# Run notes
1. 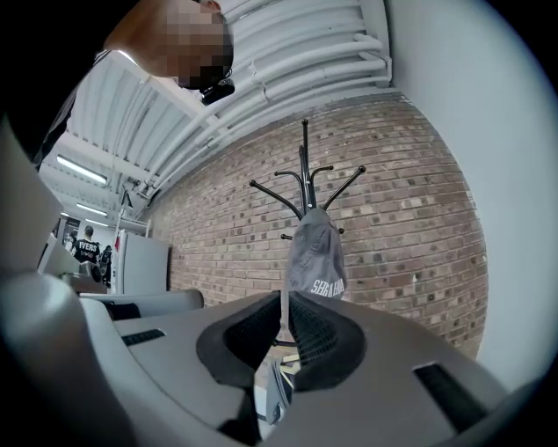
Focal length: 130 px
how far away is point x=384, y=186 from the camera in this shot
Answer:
~57.6 centimeters
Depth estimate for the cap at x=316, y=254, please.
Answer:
~23.6 centimeters
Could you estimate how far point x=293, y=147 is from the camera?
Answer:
~91.3 centimeters
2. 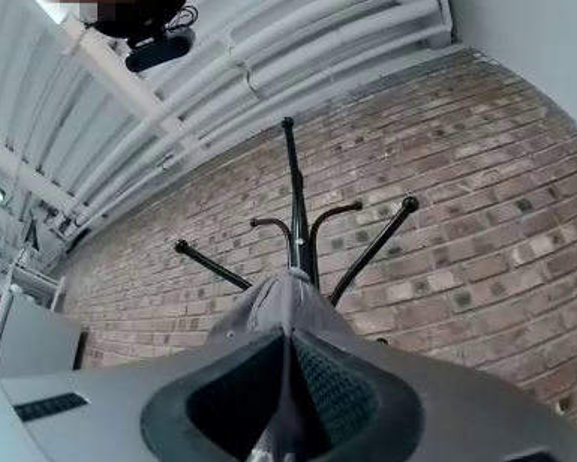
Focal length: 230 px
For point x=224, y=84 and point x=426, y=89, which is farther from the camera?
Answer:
Point x=224, y=84
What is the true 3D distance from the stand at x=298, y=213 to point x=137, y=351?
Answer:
~101.1 centimeters
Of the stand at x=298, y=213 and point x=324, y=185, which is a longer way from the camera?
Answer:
Point x=324, y=185
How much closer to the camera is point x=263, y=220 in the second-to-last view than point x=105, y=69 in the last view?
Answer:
16.7 centimeters
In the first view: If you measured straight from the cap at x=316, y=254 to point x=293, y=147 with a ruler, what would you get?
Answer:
~92.7 centimeters
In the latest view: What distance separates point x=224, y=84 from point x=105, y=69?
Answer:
~88.1 centimeters
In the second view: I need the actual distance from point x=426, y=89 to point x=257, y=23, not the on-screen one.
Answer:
~103.1 centimeters
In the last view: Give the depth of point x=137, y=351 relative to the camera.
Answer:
~84.8 centimeters
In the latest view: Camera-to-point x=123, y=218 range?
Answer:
~183.0 centimeters
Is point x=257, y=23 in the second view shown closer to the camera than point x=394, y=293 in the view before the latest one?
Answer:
No
